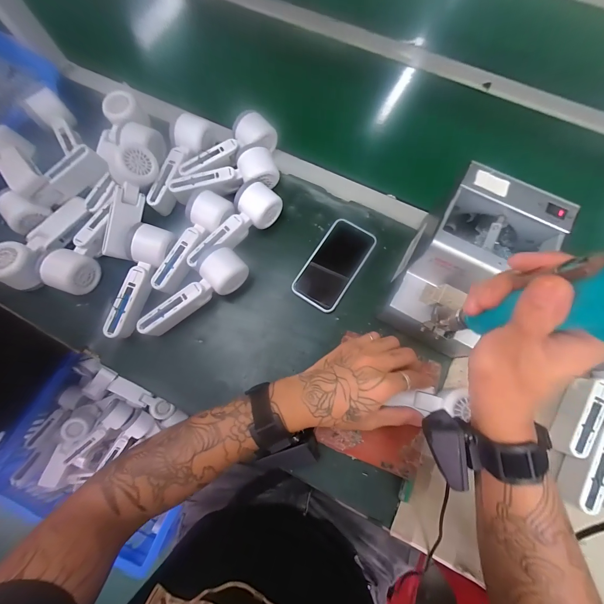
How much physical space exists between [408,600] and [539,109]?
1.187m

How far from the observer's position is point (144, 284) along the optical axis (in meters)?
0.391

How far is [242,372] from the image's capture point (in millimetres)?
401

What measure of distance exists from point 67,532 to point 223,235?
35.1cm

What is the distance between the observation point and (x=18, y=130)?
0.436 metres

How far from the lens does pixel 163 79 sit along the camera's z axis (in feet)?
2.737

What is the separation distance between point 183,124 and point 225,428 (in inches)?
17.29

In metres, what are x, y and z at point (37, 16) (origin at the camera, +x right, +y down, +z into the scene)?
(-0.479, -0.517, 0.507)

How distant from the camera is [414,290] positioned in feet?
1.132

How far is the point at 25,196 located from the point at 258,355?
15.20 inches

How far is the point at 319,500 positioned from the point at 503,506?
1.055 ft

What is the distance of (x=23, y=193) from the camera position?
38.1cm

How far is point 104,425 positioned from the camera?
652 millimetres

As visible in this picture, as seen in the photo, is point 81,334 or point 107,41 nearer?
point 81,334

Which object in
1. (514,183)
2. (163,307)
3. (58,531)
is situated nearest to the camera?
(58,531)

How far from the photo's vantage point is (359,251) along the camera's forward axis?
447 mm

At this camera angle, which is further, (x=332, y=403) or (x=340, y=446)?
(x=340, y=446)

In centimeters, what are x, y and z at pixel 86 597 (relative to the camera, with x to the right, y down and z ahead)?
(-17.5, 24.1, 22.8)

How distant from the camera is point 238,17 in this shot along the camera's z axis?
0.897 m

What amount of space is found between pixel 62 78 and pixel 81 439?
2.437 feet

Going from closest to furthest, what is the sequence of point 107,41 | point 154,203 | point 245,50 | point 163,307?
point 163,307 → point 154,203 → point 107,41 → point 245,50

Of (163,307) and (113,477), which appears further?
(163,307)

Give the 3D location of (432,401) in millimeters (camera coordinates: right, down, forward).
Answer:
(152, 117, 328)
